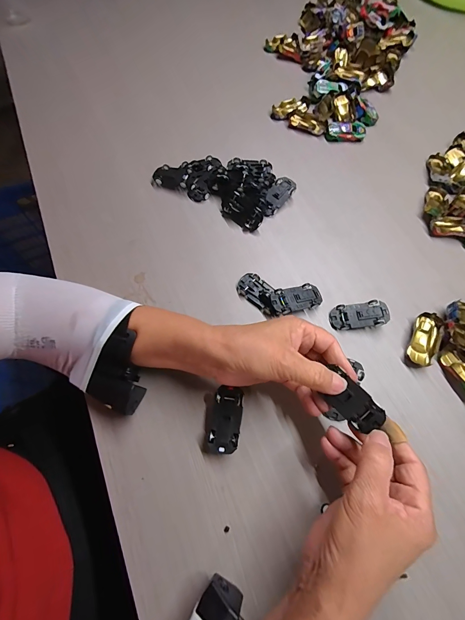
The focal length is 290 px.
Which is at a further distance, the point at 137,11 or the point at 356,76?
the point at 137,11

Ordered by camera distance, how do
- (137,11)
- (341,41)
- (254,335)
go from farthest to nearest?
(137,11) → (341,41) → (254,335)

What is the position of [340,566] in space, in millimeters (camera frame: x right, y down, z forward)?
(72, 171, 196)

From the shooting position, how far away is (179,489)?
0.29 m

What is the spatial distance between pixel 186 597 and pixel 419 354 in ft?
1.10

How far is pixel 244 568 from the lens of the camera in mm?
260

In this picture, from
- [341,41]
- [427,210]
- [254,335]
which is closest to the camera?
[254,335]

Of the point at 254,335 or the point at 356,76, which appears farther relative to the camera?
the point at 356,76

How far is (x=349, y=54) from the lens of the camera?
21.23 inches

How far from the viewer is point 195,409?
1.036 feet

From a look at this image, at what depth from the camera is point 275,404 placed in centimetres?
31.9

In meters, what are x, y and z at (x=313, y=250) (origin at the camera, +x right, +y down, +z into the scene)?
(0.113, -0.083, 0.413)

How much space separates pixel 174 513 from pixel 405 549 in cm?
19.1

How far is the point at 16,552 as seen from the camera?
311mm

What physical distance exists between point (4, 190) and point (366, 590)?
1101mm

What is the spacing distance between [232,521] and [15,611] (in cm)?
23.2

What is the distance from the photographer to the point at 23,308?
28.6cm

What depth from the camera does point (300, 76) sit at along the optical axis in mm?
587

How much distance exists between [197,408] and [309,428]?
12.0 cm

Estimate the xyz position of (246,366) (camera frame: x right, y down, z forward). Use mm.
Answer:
(12, 48, 251)

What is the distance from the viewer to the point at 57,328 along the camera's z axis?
0.28 m

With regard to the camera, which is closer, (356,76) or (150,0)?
(356,76)

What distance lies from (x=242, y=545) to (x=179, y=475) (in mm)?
82
